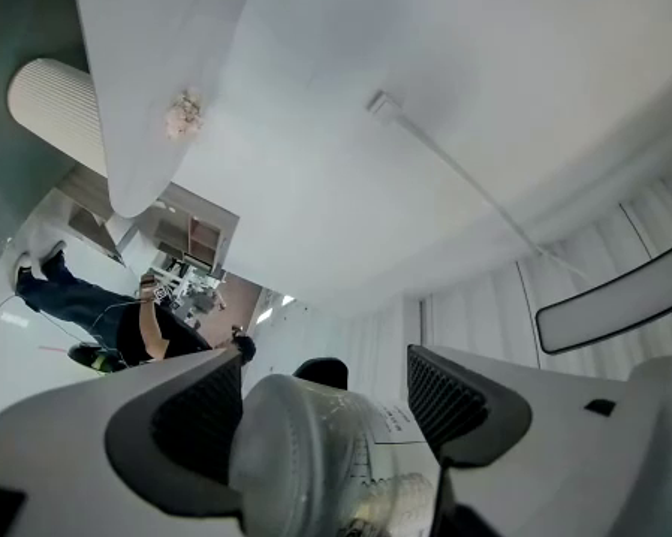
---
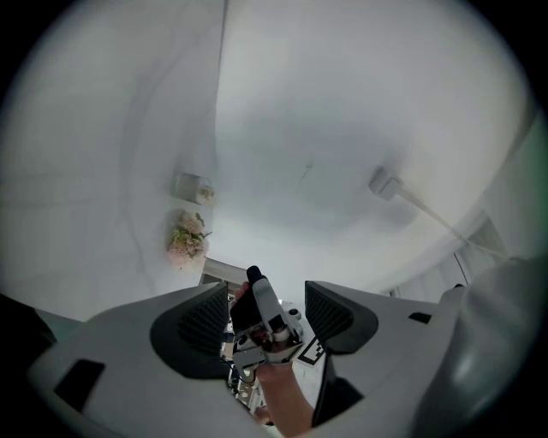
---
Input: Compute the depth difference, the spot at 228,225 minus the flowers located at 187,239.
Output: It's 13.4 inches farther away.
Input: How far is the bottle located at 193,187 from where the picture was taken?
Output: Around 9.9 inches.
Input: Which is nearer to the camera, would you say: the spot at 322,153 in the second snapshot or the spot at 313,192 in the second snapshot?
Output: Should be the spot at 322,153 in the second snapshot.
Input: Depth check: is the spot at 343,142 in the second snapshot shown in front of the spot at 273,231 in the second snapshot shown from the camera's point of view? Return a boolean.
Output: True
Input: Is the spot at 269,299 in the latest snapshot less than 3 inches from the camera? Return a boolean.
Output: False
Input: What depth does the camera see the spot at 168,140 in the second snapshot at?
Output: The spot at 168,140 in the second snapshot sits about 7.6 inches away.
